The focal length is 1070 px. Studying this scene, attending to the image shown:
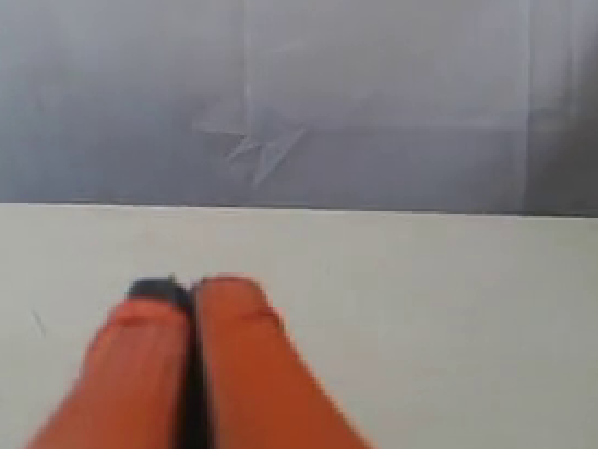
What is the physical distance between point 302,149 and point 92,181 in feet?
0.59

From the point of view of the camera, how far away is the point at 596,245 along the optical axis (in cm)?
75.7

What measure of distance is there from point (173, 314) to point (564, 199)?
2.686 feet

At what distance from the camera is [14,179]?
0.90 m

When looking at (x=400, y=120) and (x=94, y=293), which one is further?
(x=400, y=120)

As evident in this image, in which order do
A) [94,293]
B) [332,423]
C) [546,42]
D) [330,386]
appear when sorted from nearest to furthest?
[332,423]
[330,386]
[94,293]
[546,42]

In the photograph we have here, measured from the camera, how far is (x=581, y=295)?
2.322ft

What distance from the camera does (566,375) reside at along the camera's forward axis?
2.101 ft

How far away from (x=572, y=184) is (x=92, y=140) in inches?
15.25

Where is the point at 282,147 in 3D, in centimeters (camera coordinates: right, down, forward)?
(-1.3, -6.2, 87.4)

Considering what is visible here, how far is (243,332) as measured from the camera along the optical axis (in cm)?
10.4

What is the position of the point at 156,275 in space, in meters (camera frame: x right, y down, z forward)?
(-0.092, 0.033, 0.701)

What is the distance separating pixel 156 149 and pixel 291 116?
0.381 ft

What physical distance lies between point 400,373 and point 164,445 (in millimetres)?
558

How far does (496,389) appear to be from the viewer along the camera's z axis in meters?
0.63

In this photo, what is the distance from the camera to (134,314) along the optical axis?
107 mm

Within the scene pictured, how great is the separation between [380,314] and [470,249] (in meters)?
0.10

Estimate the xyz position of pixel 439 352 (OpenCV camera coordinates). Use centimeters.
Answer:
(8.0, 7.2, 65.3)

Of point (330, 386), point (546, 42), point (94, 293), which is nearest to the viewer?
point (330, 386)

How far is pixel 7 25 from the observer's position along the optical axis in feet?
2.69

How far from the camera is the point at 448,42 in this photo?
821 mm

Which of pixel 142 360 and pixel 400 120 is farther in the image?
pixel 400 120

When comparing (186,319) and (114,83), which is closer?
(186,319)
